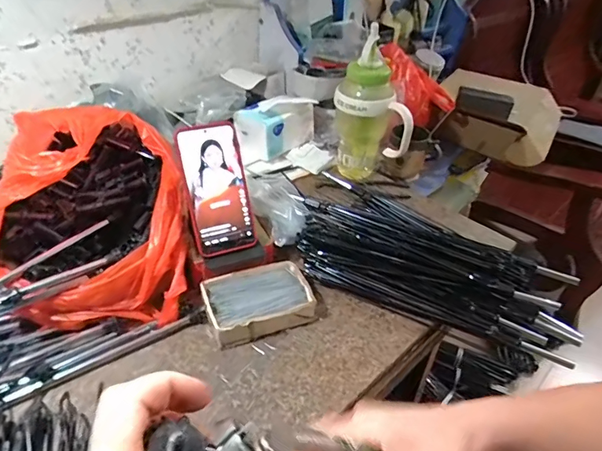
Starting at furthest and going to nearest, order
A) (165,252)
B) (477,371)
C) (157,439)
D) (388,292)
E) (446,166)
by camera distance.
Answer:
(477,371) → (446,166) → (388,292) → (165,252) → (157,439)

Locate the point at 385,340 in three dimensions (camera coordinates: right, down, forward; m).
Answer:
(0.107, 0.144, 0.535)

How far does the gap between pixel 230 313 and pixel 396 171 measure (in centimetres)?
54.4

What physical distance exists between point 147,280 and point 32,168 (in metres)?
0.170

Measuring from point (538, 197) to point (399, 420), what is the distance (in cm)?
126.7

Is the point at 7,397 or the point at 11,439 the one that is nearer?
the point at 11,439

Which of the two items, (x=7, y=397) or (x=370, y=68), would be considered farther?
(x=370, y=68)

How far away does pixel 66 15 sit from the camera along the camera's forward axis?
0.687 m

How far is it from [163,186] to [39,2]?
0.384m

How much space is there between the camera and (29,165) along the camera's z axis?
0.434 meters

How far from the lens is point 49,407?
0.444 metres

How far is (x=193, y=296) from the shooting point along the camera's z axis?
588 millimetres

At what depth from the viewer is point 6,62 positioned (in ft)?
2.165

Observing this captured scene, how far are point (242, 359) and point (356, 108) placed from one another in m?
0.458

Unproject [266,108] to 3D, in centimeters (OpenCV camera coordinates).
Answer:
(-6.5, -22.3, 80.9)

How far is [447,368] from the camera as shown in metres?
1.298

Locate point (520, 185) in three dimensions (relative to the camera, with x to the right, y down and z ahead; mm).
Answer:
(664, -120, 1287)

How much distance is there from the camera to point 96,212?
538mm

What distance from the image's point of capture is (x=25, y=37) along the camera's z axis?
66.0 centimetres

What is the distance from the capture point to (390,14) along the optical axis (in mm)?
1180

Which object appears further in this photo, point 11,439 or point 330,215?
point 330,215

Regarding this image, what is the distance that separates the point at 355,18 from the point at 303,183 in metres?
0.473

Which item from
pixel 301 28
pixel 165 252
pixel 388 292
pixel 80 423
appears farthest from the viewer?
pixel 301 28
